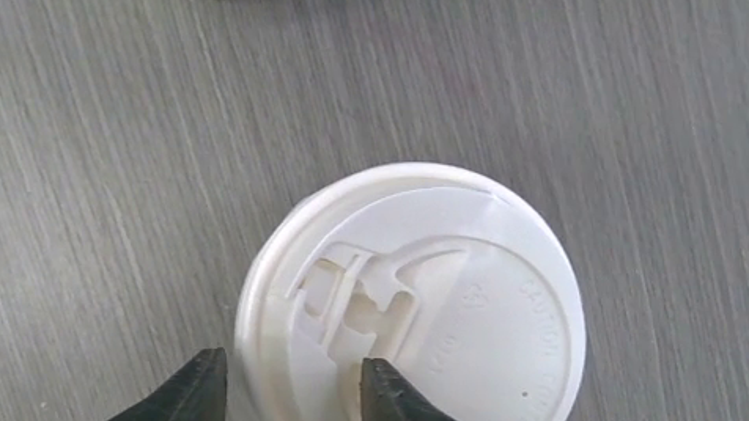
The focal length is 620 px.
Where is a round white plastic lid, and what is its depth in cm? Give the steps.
Pixel: (419, 266)
Endpoints: (243, 376), (574, 279)
Span in the image = √((574 − 243)² + (376 − 279)²) = 345 px
True span ≈ 8.3 cm
Distance from the camera = focal length × true span ÷ span in the image = 620 × 8.3 ÷ 345 = 14.9 cm
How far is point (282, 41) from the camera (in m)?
0.25
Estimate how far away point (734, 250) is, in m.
0.29
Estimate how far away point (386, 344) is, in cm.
14.3
